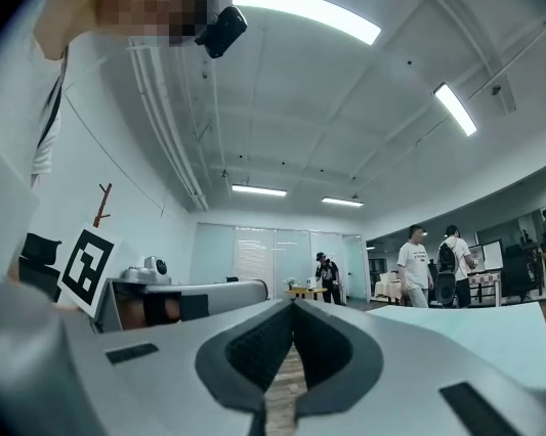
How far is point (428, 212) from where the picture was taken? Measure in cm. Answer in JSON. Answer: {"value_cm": 269.4}
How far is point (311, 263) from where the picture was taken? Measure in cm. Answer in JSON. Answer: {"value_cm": 432.3}
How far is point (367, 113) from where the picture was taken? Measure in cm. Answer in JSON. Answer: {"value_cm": 223.9}
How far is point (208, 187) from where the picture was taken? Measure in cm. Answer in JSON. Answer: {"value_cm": 446.9}
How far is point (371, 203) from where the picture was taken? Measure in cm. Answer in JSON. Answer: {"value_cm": 477.2}
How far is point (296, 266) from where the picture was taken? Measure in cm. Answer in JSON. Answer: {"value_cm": 422.8}
